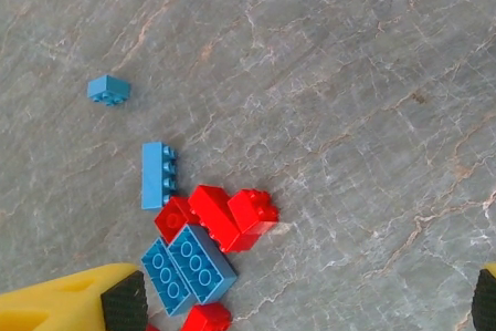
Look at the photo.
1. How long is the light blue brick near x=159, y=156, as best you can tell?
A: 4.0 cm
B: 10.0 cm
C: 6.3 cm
C
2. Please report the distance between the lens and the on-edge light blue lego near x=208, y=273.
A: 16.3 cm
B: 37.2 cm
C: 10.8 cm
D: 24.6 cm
B
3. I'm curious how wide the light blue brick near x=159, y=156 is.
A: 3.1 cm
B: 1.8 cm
A
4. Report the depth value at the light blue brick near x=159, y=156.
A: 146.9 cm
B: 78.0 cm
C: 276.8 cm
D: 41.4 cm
D
